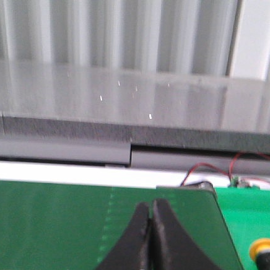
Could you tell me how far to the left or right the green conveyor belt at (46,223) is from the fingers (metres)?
Just about 0.109 m left.
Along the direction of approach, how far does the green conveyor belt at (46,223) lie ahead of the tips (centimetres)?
That'd be 16.5 cm.
